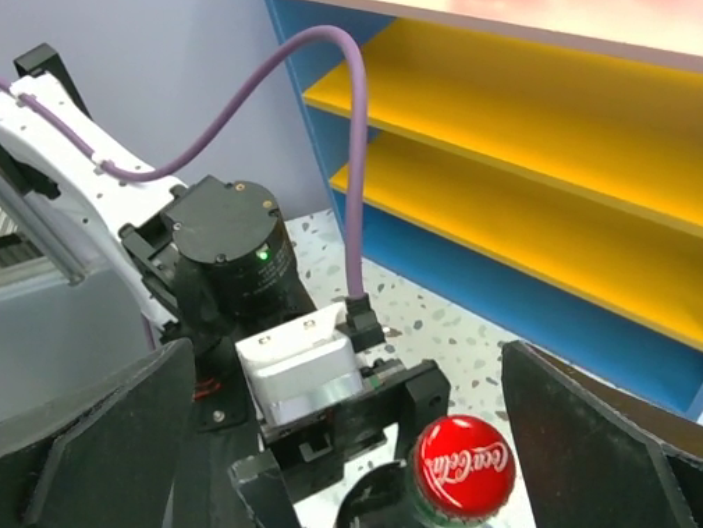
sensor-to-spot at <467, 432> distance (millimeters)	141
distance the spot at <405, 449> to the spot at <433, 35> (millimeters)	540
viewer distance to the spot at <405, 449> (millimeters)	296
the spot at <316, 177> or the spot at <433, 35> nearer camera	spot at <433, 35>
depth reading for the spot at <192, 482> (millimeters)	648
